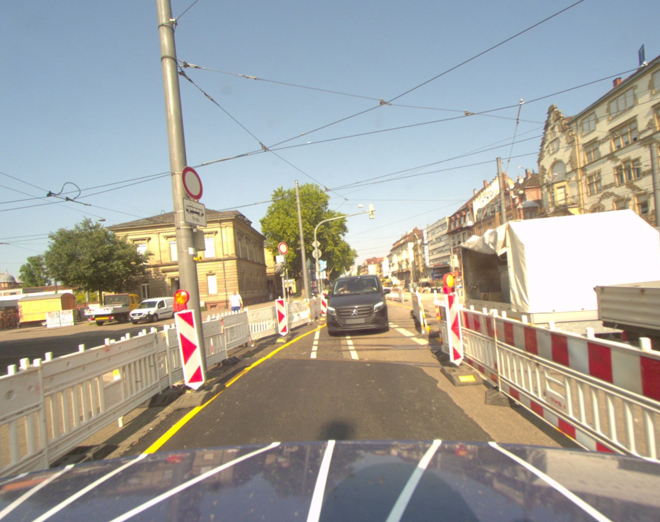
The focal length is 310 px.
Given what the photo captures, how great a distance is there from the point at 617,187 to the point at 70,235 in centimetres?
5175

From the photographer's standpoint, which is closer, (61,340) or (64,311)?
(61,340)

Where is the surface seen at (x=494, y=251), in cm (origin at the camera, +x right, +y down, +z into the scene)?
(332, -18, 633)

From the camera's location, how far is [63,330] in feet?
78.4

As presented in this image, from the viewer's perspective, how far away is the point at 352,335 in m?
10.1

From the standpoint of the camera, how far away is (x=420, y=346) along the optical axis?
769 centimetres

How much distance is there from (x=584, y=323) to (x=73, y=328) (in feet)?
105

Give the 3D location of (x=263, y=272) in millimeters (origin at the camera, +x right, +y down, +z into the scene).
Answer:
(-9762, 1769, 45866)

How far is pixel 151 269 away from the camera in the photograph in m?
29.5

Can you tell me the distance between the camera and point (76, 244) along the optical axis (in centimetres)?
2582

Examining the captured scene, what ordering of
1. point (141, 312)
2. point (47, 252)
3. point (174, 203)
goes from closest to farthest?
point (174, 203) < point (141, 312) < point (47, 252)

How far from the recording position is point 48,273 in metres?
25.2

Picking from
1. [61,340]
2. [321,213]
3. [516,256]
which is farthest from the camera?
[321,213]

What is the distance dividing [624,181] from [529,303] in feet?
129

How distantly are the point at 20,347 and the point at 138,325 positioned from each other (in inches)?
289

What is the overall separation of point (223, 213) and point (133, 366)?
32.9 metres

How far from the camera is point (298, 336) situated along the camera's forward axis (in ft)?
35.9

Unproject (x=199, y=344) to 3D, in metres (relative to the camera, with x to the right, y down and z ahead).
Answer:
(-2.22, 1.43, 5.27)

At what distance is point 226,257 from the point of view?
110 ft

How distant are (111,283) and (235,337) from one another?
80.2 ft

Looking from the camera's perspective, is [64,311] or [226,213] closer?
[64,311]

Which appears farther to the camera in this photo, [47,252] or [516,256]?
[47,252]

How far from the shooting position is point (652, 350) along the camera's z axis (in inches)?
117
